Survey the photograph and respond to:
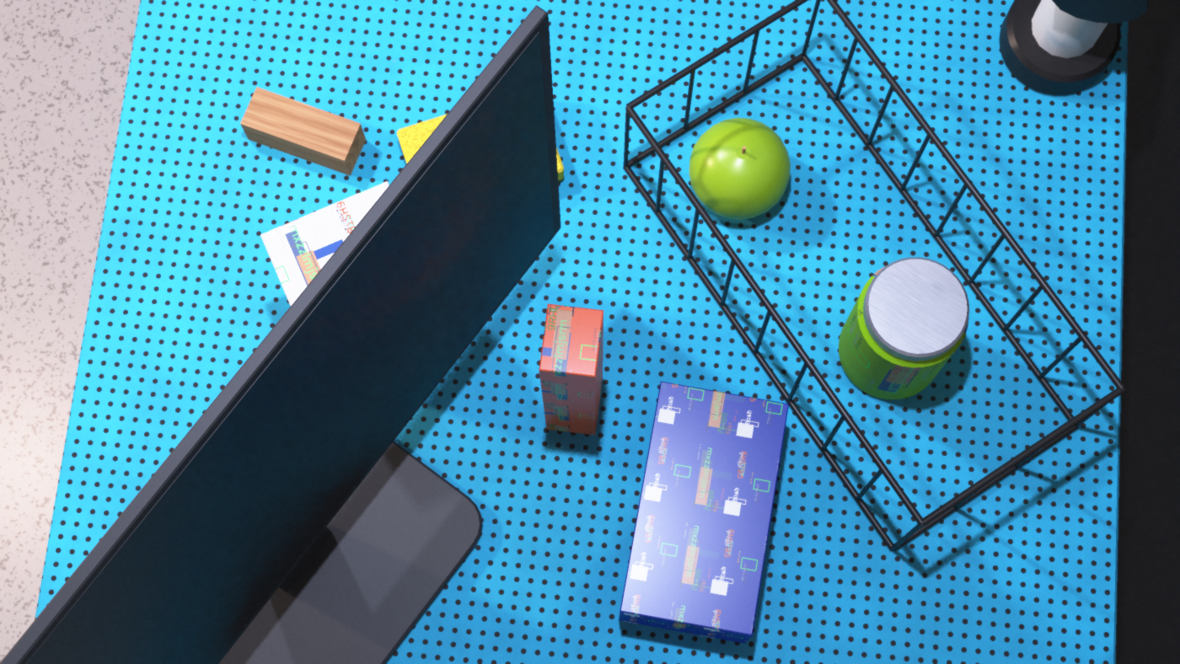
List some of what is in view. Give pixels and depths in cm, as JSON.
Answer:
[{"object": "jar", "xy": [903, 328], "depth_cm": 126.6}]

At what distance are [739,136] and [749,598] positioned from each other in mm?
347

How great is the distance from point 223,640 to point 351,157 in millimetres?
403

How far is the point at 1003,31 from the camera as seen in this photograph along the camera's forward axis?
1.44m

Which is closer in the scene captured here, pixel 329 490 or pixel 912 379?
pixel 329 490

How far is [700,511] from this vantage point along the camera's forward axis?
4.262ft

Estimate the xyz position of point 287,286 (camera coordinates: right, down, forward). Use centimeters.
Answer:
(-20.5, -3.1, 122.8)

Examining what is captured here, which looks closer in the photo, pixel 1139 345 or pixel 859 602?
pixel 859 602

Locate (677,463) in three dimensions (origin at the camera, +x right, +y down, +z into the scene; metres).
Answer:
(0.063, 0.095, 1.308)

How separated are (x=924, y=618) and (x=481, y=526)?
0.34 m

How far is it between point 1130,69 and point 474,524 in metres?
0.86

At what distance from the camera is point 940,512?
4.044 feet

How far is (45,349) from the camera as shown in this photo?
7.277ft

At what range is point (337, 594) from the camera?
4.395 ft

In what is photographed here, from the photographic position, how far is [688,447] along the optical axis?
1311mm

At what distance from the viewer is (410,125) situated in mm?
1417

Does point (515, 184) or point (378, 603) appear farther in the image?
point (378, 603)

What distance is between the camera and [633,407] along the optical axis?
1.39m
